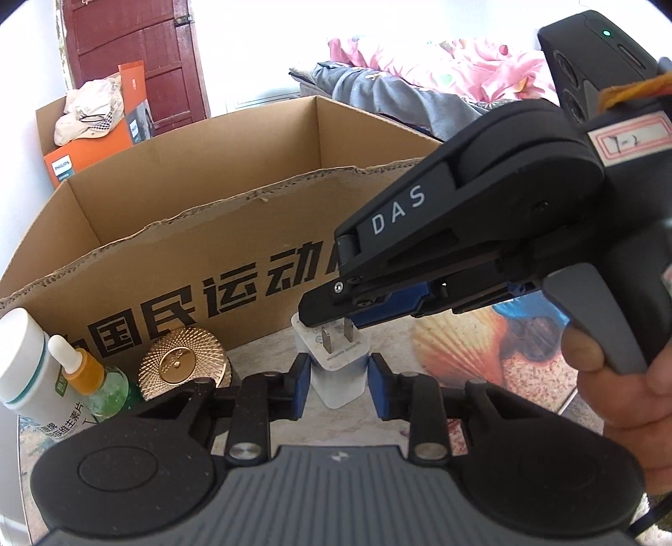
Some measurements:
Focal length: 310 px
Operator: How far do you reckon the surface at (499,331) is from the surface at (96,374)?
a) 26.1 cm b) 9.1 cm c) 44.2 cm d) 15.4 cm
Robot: a
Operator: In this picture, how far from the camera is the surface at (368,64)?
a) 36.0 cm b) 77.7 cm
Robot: b
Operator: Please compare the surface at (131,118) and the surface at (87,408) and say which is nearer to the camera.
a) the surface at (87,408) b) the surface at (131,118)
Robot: a
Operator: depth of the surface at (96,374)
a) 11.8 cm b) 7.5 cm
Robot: a
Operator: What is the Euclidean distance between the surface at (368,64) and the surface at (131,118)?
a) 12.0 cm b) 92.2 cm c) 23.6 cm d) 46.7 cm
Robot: b
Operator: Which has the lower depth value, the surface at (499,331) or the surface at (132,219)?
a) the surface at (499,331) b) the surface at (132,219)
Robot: a
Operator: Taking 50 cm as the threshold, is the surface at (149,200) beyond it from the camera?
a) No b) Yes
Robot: a
